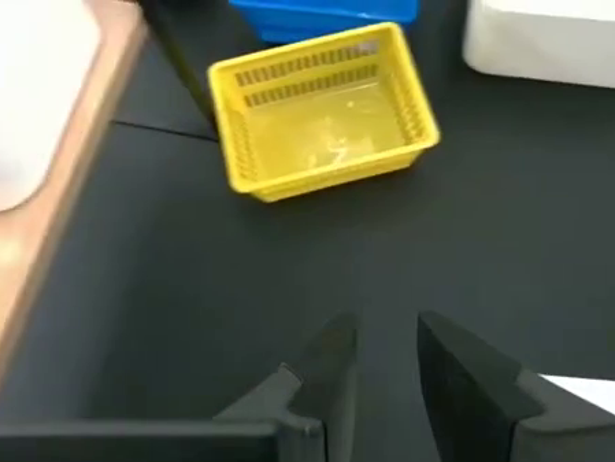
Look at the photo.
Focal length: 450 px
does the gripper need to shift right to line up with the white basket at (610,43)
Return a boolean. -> True
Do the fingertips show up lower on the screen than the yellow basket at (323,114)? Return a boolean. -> True
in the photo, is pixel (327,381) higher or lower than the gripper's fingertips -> Lower
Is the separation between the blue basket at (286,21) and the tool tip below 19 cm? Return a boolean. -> False
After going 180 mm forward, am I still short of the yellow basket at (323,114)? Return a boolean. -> True
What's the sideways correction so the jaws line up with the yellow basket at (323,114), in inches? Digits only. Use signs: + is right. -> -1.3
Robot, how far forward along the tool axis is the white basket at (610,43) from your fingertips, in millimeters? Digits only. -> 275
